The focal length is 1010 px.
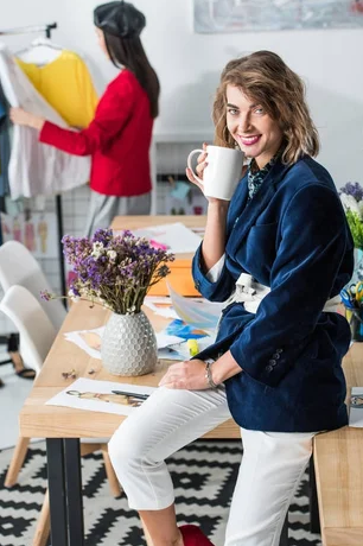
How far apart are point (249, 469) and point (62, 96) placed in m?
2.85

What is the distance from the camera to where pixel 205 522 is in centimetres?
309

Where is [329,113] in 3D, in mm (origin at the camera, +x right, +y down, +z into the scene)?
(705, -762, 4819)

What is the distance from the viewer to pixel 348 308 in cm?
258

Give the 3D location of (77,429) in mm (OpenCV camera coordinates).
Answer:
(-218, 328, 2135)

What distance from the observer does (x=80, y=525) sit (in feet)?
8.04

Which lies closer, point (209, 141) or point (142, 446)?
point (142, 446)

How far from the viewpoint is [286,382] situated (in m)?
1.93

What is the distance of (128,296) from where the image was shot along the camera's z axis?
2285 millimetres

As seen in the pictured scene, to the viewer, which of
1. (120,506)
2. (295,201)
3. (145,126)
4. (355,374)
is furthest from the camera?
(145,126)

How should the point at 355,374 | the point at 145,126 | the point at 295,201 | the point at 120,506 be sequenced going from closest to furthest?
the point at 295,201, the point at 355,374, the point at 120,506, the point at 145,126

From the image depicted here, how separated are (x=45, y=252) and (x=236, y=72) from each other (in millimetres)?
2972

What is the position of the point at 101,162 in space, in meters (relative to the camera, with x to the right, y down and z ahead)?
(-0.34, -0.47, 4.31)

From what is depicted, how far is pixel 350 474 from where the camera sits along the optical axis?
1.82m

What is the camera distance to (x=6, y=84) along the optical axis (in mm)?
4176

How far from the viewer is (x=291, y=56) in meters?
4.74

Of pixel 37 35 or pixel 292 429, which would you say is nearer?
pixel 292 429

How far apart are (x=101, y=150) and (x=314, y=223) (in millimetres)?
2510

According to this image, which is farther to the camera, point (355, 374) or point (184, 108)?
point (184, 108)

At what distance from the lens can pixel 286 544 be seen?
218cm

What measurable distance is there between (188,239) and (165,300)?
0.61 metres

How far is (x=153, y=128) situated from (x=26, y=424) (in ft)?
9.43

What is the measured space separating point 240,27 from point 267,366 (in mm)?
3081
